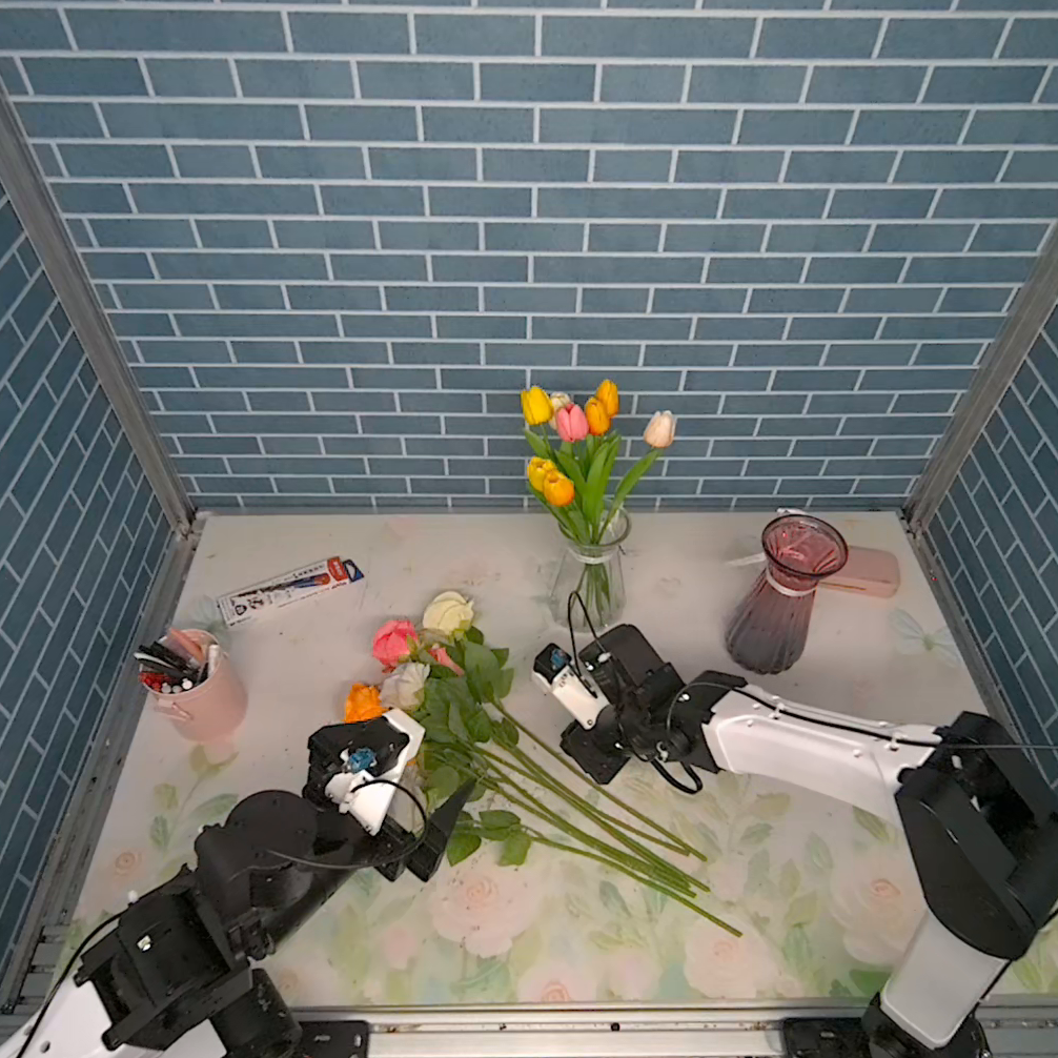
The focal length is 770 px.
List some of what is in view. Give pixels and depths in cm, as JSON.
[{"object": "pale pink tulip", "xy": [659, 433], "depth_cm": 93.5}, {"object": "cream rose", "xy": [446, 609], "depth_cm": 106.0}, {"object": "pink rose", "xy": [390, 643], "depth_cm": 100.1}, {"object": "pink pen holder cup", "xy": [199, 684], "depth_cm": 89.5}]
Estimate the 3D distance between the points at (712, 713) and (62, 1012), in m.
0.50
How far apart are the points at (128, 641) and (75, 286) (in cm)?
48.2
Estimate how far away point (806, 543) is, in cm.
95.3
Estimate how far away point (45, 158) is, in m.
0.86
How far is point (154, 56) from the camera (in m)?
0.78
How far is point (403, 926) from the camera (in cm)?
83.7
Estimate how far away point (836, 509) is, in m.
1.26
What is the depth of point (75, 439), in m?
0.99
